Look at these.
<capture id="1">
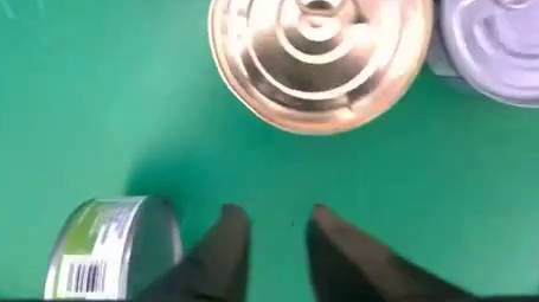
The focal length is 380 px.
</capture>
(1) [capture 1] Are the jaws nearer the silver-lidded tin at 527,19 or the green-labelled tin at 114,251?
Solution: the green-labelled tin
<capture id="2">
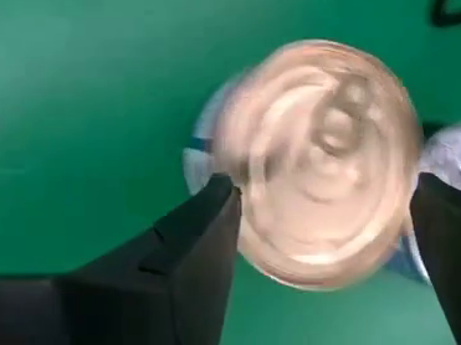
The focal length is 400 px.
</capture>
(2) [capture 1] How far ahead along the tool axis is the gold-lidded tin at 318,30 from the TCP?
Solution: 6.2 centimetres
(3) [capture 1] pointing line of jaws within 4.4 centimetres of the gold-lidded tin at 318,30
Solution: nope
